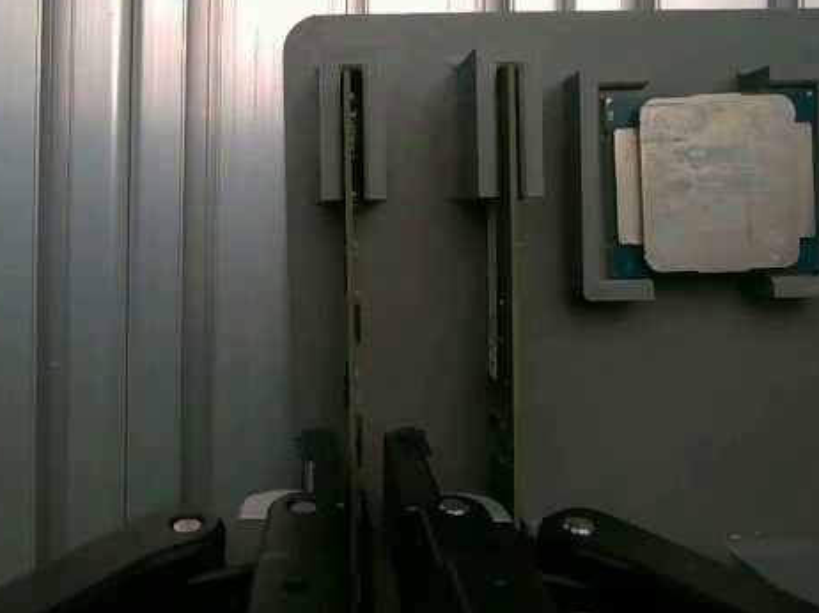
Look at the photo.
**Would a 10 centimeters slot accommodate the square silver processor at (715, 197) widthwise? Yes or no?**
Yes.

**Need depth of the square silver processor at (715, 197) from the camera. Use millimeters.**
About 169 millimeters.

